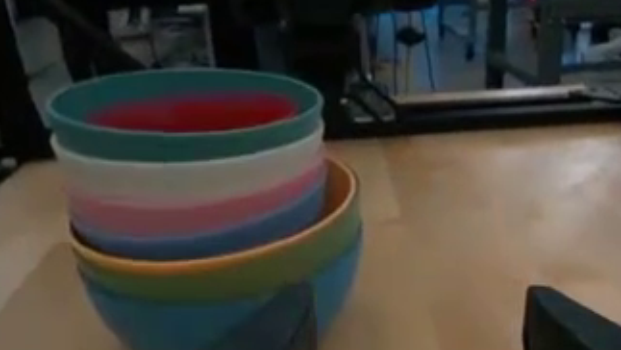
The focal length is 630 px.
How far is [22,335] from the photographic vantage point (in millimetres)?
415

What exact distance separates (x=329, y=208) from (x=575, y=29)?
2638mm

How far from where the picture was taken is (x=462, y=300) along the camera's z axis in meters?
0.411

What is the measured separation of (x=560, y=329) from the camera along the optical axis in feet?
0.275

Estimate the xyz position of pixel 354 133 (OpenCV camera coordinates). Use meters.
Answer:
(0.055, -0.049, 0.758)

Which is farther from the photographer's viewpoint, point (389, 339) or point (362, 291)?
point (362, 291)

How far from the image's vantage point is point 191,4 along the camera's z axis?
1.082m

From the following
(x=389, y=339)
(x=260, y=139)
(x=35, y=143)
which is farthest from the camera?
(x=35, y=143)

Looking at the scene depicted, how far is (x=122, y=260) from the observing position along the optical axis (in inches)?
11.92

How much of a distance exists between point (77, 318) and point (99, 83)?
6.44 inches

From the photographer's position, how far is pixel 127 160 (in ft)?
0.958

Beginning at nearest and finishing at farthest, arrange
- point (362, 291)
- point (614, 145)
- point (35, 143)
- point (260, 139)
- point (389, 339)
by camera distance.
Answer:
1. point (260, 139)
2. point (389, 339)
3. point (362, 291)
4. point (614, 145)
5. point (35, 143)

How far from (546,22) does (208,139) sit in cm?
226.8

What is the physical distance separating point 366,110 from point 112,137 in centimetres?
48.5

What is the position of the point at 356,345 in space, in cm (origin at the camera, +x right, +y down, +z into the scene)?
(2.9, 10.4, 37.5)

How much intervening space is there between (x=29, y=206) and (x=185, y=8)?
1.839 feet

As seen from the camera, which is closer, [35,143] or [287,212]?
[287,212]

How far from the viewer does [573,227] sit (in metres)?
0.496

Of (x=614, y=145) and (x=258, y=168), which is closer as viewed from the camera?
(x=258, y=168)

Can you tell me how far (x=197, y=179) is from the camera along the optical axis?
0.960 ft

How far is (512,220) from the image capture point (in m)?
0.516

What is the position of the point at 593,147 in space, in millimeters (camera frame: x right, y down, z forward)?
(311, -31, 668)

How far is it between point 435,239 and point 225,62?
0.708 metres
